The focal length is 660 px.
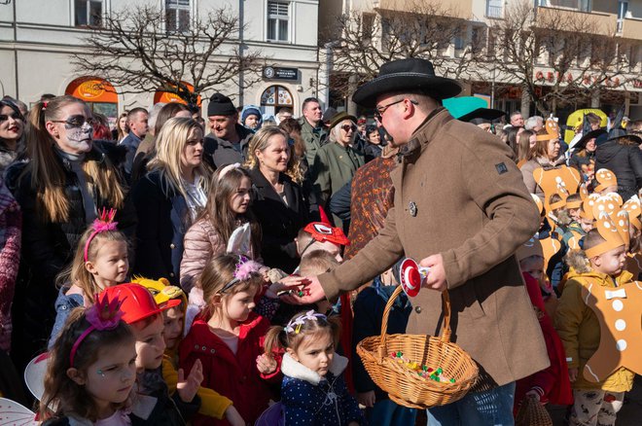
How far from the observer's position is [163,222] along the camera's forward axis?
4570mm

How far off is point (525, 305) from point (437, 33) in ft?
92.8

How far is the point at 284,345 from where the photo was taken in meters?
3.65

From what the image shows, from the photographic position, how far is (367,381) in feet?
13.5

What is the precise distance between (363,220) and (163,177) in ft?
4.84

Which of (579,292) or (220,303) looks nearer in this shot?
(220,303)

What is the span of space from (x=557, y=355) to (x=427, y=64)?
7.44 ft

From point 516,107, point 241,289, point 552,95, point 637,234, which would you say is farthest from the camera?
point 516,107

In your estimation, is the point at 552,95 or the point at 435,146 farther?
the point at 552,95

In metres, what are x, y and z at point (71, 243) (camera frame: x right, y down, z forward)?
(-1.50, 0.18, 3.97)

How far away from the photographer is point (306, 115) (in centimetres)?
876

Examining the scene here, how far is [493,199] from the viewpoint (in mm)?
2662

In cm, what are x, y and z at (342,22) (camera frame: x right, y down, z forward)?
(94, -821, 2852)

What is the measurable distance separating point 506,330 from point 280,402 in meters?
1.36

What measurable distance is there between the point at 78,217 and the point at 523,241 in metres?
2.69

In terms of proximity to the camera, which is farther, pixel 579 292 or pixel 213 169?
pixel 213 169

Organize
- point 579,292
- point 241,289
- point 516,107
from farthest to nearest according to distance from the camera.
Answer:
point 516,107 → point 579,292 → point 241,289

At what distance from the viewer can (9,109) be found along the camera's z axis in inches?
210

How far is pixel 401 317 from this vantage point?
165 inches

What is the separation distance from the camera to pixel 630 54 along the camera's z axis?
39.6m

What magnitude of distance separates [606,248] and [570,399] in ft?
3.39

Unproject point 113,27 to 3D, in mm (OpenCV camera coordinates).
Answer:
(-7352, -6560, 23391)

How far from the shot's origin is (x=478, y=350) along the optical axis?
9.21 feet
